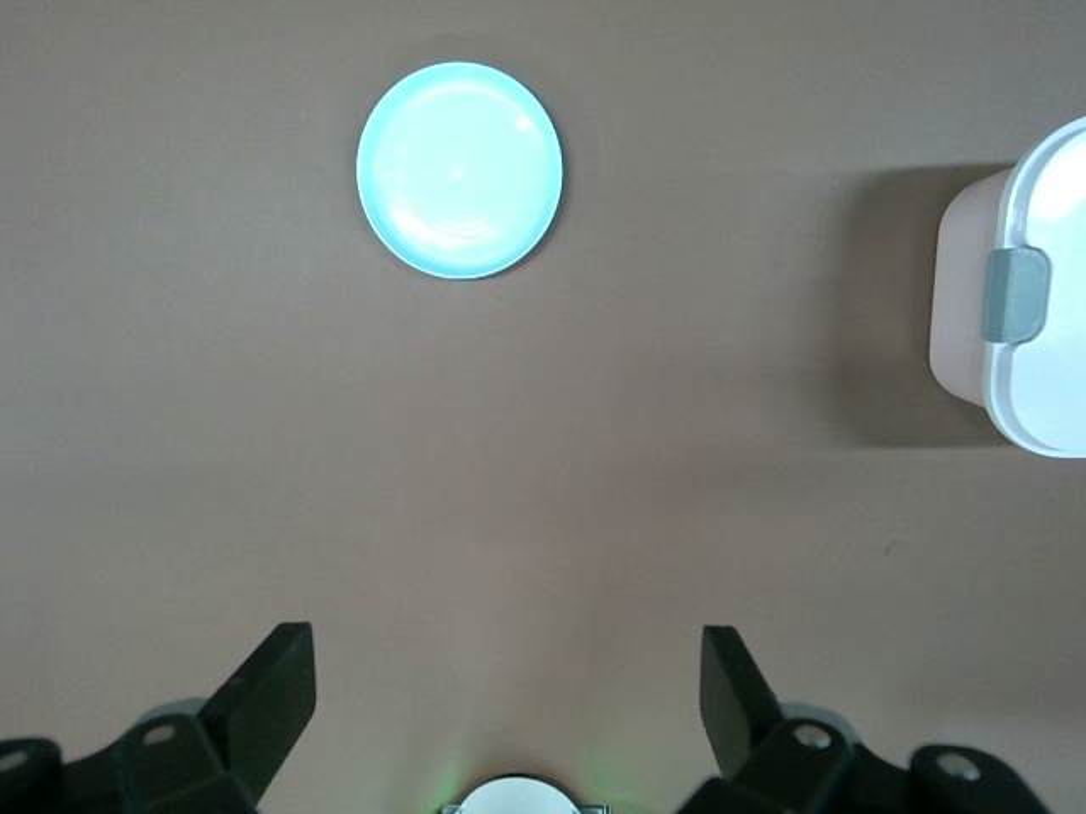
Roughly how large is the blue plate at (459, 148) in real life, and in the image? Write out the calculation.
Physical span ≈ 18.6 cm
Edges: (459, 63), (459, 278)
Span in the image = 278 - 63 = 215 px
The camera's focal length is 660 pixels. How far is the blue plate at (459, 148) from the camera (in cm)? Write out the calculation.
Distance = focal length · physical span / span in the image = 660 · 18.6 / 215 = 57.1 cm
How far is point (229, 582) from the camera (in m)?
0.689
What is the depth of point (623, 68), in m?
0.580
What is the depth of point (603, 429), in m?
0.641
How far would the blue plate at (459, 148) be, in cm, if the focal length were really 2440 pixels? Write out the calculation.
Distance = focal length · physical span / span in the image = 2440 · 18.6 / 215 = 211.1 cm
